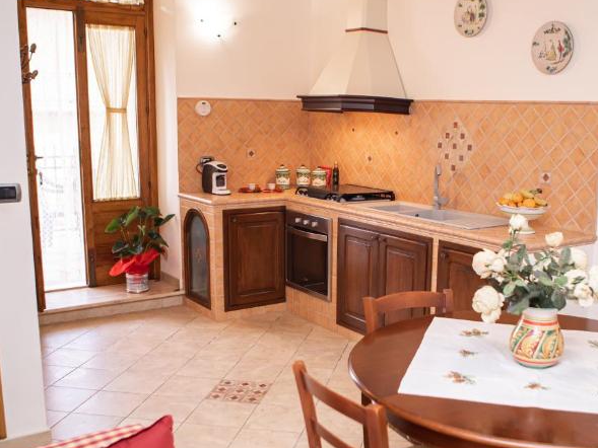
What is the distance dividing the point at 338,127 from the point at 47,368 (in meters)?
2.86

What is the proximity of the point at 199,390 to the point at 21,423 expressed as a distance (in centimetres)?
103

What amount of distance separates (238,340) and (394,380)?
2.95 meters

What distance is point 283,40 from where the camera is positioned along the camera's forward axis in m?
5.98

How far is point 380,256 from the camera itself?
466 centimetres

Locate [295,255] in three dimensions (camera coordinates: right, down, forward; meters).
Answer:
(-0.02, 0.25, 5.63)

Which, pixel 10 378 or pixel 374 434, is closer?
pixel 374 434

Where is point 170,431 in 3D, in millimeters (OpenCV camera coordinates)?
(-376, 611, 2116)

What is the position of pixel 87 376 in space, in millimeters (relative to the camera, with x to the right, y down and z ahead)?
(-1250, 915, 4359)

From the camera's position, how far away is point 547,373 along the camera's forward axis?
7.23 feet

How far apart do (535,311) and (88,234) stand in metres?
4.38

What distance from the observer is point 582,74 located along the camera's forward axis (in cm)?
394

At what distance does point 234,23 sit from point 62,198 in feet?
6.27

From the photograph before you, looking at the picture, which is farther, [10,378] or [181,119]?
[181,119]

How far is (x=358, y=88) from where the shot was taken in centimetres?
507

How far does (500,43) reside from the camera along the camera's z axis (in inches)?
174

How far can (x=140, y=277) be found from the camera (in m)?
5.75

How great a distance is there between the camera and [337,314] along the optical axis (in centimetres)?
513

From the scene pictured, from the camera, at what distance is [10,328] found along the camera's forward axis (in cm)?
329

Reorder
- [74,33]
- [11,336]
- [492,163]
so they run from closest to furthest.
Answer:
[11,336] → [492,163] → [74,33]

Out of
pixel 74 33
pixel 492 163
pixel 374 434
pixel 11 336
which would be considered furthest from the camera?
pixel 74 33

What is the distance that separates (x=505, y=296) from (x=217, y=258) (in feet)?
11.1

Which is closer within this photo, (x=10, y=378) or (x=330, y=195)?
(x=10, y=378)
